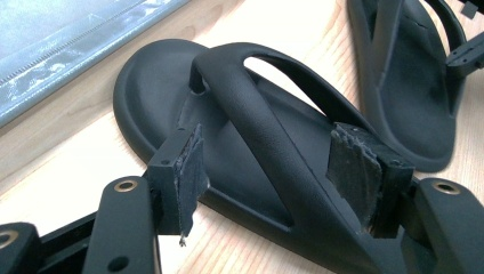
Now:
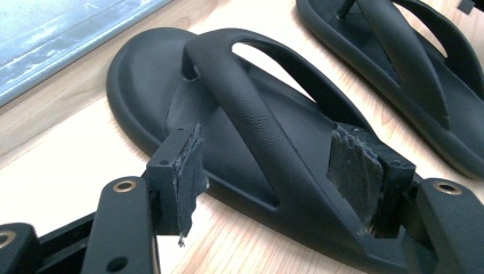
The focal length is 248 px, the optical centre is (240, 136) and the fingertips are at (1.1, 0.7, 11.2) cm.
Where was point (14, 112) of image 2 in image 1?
[19, 130]
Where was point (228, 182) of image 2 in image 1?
[236, 198]
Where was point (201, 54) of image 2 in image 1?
[211, 68]
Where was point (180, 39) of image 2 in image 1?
[187, 51]
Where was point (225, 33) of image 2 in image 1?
[236, 48]
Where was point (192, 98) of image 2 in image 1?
[201, 113]
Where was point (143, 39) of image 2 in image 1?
[149, 52]
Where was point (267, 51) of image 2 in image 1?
[279, 66]
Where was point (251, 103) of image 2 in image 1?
[260, 113]
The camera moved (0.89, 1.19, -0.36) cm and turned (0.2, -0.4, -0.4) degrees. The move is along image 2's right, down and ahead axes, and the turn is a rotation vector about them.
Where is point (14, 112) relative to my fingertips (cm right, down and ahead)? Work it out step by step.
Match in image 1: (19, 130)
Lens distortion: small
Corrected for the turn = (19, 130) rotated by (-0.2, 0.4, 0.4) degrees = (22, 129)
Shift in y = 129 - 112 = 17 px
Pixels from centre = 129 - 136 = -7 px
Depth = (focal length * move down - pixels from centre * move ahead) / shift = (248 * 1.19 - (-7) * (-0.36)) / 17 = (295.12 - 2.52) / 17 = 292.6 / 17 = 17.2 cm
Right of the camera ~ -15.9 cm
Down from the camera ~ -1.7 cm
Offset = (right, down, depth) - fingertips = (-15.9, -1.7, 17.2) - (1.1, 0.7, 11.2) = (-17.0, -2.4, 6.0) cm
Between the fingers? no
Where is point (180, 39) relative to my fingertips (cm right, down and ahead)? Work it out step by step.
Match in image 1: (187, 51)
Lens distortion: small
Corrected for the turn = (187, 51) rotated by (-0.2, 0.4, 0.4) degrees = (189, 52)
Shift in y = 52 - 39 = 13 px
Pixels from centre = 52 - 136 = -84 px
Depth = (focal length * move down - pixels from centre * move ahead) / shift = (248 * 1.19 - (-84) * (-0.36)) / 13 = (295.12 - 30.24) / 13 = 264.88 / 13 = 20.4 cm
Right of the camera = (x - centre x) * depth / focal length = (180 - 240) * 20.4 / 248 = -4.9 cm
Down from the camera = (y - centre y) * depth / focal length = (39 - 136) * 20.4 / 248 = -8.0 cm
Offset = (right, down, depth) - fingertips = (-4.9, -8.0, 20.4) - (1.1, 0.7, 11.2) = (-6.0, -8.7, 9.2) cm
Between the fingers? no
